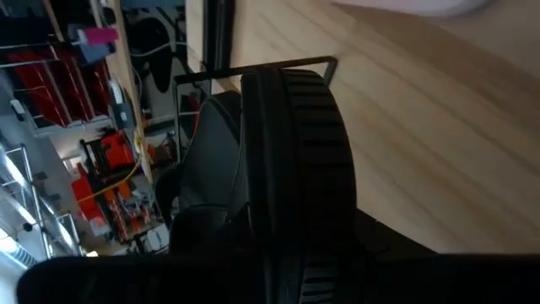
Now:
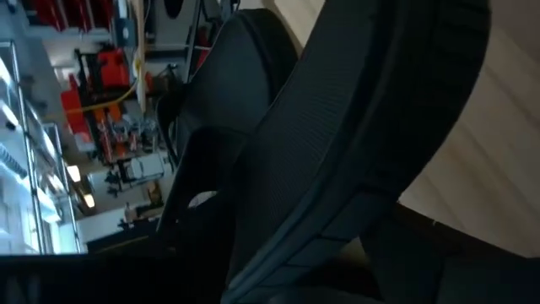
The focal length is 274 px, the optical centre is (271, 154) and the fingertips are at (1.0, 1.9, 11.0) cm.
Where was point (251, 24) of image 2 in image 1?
[221, 106]
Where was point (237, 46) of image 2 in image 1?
[215, 126]
